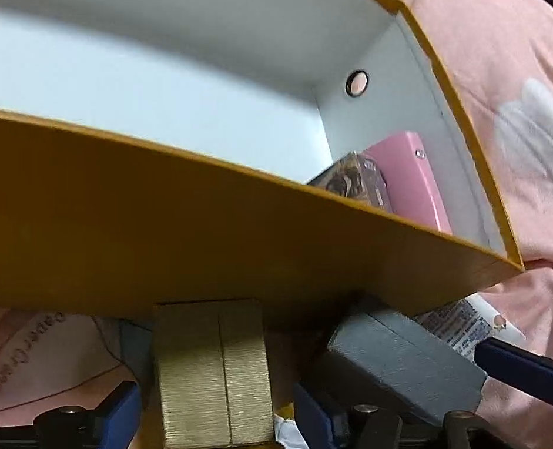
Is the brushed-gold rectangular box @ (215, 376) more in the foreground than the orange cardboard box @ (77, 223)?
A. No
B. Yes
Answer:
A. No
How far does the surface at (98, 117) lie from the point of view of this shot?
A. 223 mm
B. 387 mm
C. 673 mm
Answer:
A. 223 mm
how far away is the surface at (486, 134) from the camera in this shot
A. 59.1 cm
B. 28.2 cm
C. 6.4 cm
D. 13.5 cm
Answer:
B. 28.2 cm
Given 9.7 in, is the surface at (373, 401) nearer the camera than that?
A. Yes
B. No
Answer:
A. Yes
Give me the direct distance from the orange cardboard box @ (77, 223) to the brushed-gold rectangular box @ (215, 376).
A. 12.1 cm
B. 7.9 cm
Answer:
B. 7.9 cm
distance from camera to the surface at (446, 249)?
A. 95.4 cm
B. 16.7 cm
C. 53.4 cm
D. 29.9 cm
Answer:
B. 16.7 cm
